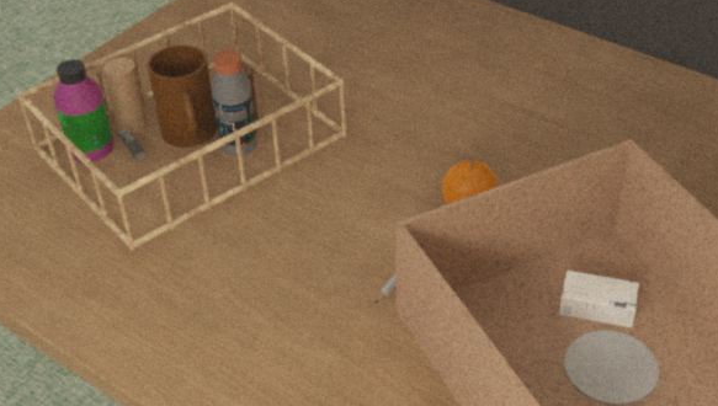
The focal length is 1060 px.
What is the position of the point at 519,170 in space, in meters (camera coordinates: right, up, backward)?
(0.181, 0.037, -1.188)

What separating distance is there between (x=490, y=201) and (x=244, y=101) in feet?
1.09

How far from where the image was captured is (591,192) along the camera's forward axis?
1050mm

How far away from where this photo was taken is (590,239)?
1.10m

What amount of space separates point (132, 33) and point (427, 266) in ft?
2.24

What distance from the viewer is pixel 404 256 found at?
3.155 feet

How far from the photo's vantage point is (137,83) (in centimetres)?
122.7

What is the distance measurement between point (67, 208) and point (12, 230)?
61 mm

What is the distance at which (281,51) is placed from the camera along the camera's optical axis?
137.9cm

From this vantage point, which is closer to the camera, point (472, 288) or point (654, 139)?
point (472, 288)

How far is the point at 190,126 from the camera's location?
1173 mm

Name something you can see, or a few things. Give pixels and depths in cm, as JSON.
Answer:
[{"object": "battery", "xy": [132, 145], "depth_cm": 122.0}, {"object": "coaster", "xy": [611, 368], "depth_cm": 96.7}, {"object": "bottle", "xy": [233, 101], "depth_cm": 117.0}, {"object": "cylinder", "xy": [125, 95], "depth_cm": 122.0}]

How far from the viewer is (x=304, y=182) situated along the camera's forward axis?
1184mm

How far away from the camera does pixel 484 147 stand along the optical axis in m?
1.22

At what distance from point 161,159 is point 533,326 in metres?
0.48

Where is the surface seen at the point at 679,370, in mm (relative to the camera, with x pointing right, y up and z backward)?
(295, -155, -967)
